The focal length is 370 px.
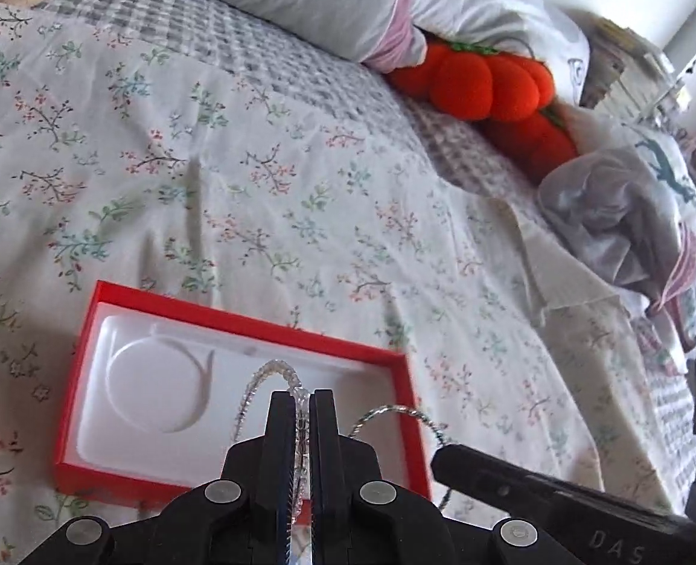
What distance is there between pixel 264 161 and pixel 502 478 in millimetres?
362

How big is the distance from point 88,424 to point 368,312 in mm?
243

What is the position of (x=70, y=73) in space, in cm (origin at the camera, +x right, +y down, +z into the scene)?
(-25.1, -19.5, 31.7)

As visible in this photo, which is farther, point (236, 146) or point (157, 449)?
point (236, 146)

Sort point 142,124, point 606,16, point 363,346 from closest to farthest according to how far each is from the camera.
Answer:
point 363,346, point 142,124, point 606,16

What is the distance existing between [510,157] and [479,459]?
795mm

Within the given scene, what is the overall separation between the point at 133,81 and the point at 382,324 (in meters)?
0.317

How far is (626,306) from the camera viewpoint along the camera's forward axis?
1.910 feet

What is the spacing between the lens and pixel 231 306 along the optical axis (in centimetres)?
28.7

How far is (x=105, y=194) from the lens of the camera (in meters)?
0.299

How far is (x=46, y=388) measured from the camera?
0.190 m

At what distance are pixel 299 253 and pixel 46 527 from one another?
276 mm

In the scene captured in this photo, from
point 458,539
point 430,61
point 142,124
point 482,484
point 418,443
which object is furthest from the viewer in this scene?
point 430,61

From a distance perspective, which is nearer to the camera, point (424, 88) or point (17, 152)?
point (17, 152)

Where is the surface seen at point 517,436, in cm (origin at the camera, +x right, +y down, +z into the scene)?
(16.1, 14.3, 37.9)

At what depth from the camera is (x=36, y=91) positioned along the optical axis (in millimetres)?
302

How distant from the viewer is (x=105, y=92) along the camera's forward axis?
1.102 ft

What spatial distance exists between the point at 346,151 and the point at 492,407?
1.007ft

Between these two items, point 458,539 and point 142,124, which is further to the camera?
point 142,124

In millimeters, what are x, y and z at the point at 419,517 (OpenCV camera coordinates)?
(14, 42, 71)

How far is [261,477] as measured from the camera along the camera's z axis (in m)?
0.082

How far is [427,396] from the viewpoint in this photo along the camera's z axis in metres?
0.343

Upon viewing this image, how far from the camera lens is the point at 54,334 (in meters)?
0.207
